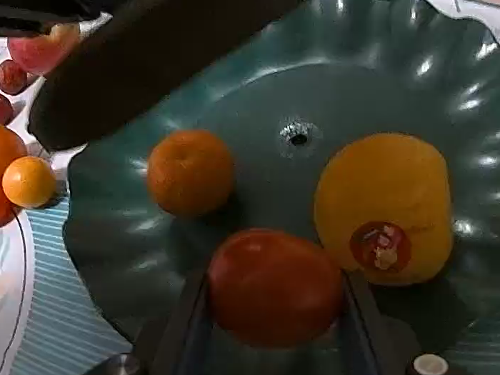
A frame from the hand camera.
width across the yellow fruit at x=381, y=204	5 cm
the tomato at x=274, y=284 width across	3 cm
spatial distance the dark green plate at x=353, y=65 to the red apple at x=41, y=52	25 cm
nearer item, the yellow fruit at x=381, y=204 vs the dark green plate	the yellow fruit
